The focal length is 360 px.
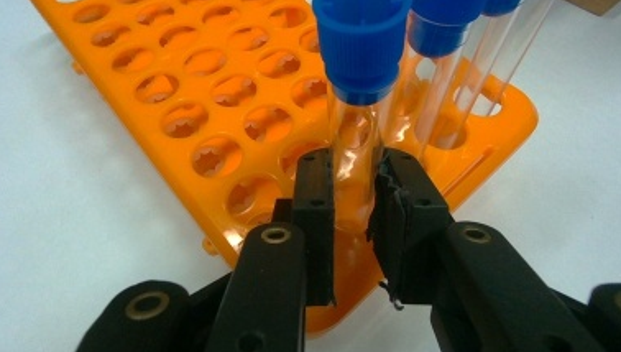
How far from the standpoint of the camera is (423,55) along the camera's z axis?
8.1 centimetres

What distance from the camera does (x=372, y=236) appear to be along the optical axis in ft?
0.313

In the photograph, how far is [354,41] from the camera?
4.9cm

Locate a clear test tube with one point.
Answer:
(352, 138)

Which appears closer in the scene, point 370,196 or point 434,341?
point 370,196

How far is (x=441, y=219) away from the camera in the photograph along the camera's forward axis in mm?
74

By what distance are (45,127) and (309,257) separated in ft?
0.640

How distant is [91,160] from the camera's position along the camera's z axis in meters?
0.187

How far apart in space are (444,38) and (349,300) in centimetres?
6.6

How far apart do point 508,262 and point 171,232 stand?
0.142 meters

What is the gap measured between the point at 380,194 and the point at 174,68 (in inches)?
4.24

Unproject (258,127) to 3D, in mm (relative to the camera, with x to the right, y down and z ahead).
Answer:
(-19, -18, 135)

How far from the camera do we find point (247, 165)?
4.84 inches

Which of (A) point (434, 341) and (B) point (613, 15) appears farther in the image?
(B) point (613, 15)

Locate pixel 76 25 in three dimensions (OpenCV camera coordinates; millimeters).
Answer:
(-109, -70, 167)

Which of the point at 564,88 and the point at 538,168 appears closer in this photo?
the point at 538,168

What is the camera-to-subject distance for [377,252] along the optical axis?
9.3cm

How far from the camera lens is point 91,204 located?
0.568 ft
